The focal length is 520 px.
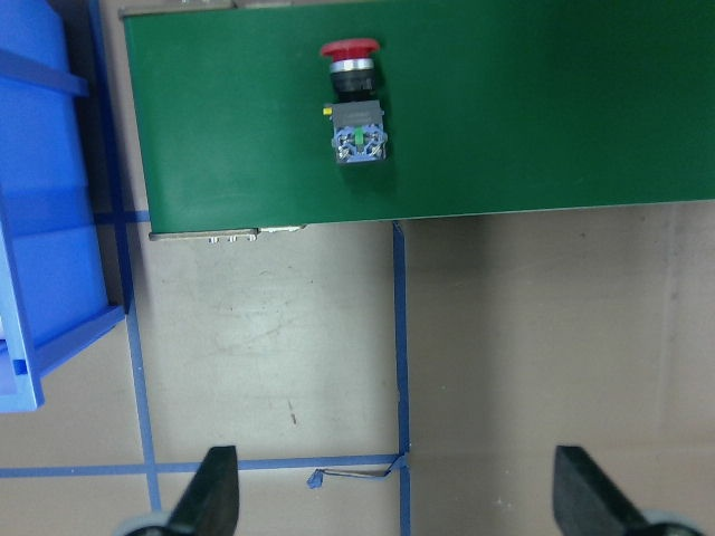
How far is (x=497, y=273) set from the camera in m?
0.454

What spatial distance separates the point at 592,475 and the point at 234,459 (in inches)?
3.62

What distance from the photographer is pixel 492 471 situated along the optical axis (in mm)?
489

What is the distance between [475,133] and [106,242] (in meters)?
0.318

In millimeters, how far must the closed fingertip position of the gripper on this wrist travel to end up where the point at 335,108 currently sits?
251

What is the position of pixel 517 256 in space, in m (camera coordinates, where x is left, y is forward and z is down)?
(-0.137, 0.451, -0.012)

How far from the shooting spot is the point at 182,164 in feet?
1.204

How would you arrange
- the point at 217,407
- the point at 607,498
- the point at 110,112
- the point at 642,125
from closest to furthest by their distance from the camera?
the point at 607,498
the point at 642,125
the point at 110,112
the point at 217,407

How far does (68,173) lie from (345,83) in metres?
0.228

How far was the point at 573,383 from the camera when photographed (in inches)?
18.64

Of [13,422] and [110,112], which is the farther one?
[13,422]

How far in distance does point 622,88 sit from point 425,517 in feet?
1.339

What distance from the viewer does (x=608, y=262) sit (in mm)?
453

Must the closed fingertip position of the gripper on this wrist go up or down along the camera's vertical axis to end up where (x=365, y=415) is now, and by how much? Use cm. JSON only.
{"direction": "down", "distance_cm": 7.7}

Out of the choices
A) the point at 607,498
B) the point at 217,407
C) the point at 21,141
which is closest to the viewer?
the point at 607,498

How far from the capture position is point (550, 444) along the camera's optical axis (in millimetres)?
484

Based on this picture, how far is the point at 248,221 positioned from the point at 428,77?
0.162m

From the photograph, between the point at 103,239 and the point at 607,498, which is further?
the point at 103,239

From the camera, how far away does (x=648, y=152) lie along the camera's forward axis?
37.1cm

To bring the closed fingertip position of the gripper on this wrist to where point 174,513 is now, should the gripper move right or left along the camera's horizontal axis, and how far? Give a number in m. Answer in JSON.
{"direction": "left", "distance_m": 0.053}

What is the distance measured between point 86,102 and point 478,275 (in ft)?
1.177

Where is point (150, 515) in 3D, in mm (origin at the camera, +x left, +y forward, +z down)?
(201, 494, 235)

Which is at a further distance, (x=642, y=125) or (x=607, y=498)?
(x=642, y=125)

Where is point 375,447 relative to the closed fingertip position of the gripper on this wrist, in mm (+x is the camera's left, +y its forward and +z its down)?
(-2, 323, 108)

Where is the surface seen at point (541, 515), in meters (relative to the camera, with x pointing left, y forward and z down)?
(-0.174, 0.498, 0.236)

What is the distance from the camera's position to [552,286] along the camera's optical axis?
1.497ft

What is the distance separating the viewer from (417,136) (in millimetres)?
366
